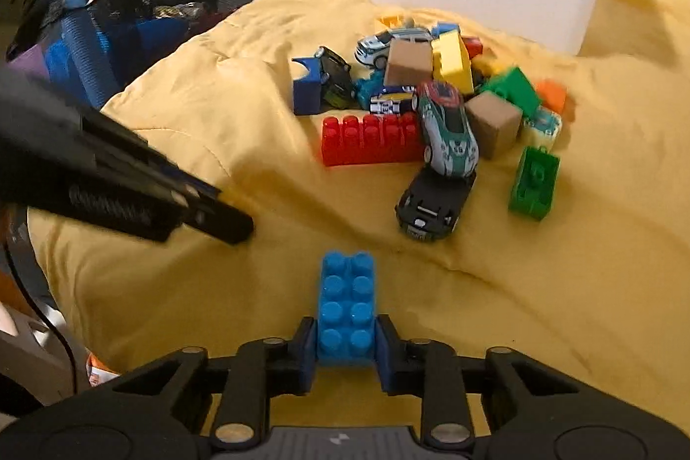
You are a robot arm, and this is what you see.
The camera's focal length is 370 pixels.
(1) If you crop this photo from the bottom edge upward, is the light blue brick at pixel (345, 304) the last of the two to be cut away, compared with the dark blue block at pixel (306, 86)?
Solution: no
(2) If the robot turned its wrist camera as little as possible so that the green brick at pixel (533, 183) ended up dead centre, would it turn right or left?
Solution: right
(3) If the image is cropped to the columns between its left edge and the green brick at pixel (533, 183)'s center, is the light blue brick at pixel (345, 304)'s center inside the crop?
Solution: yes
